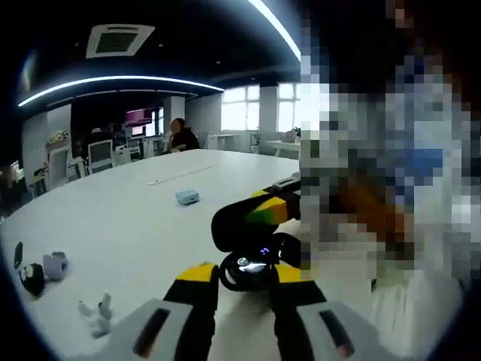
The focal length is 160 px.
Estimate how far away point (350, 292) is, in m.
0.129
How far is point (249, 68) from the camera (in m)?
3.127
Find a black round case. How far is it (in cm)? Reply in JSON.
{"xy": [248, 269], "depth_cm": 10.2}
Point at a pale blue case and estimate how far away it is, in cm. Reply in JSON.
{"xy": [187, 197], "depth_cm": 33.7}
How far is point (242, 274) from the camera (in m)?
0.098
